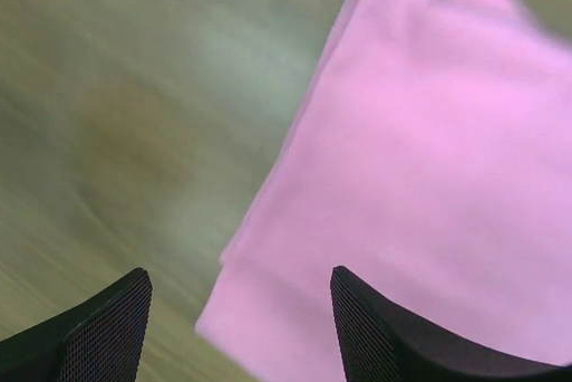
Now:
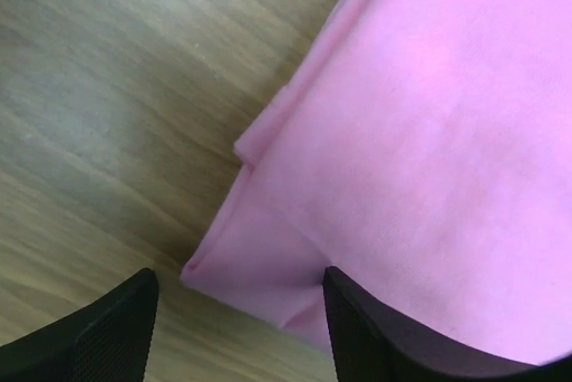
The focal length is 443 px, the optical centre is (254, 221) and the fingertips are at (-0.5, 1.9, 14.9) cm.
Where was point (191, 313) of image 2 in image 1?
[205, 357]
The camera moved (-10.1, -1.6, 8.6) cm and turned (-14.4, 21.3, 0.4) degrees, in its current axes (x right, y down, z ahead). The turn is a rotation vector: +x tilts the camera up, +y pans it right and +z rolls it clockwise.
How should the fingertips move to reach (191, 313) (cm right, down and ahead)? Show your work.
Same point in image 1: (205, 357)
Lens distortion: small
Corrected for the turn = (205, 357) rotated by (14.4, -21.3, -0.4) degrees = (29, 250)
Disparity in x = 29 − 191 = -162 px
Pixels from centre = 29 − 254 = -225 px
Depth = (focal length × move right − pixels from centre × move ahead) / disparity = (443 × (-10.1) − (-225) × 8.6) / (-162) = (-4474.3 − (-1935)) / (-162) = -2539.3 / (-162) = 15.7 cm
Right of the camera = (x − centre x) × depth / focal length = (191 − 254) × 15.7 / 443 = -2.2 cm
Down from the camera = (y − centre y) × depth / focal length = (313 − 221) × 15.7 / 443 = 3.3 cm
Offset = (right, down, depth) − fingertips = (-2.2, 3.3, 15.7) − (-0.5, 1.9, 14.9) = (-1.7, 1.4, 0.8) cm
Between the fingers? maybe
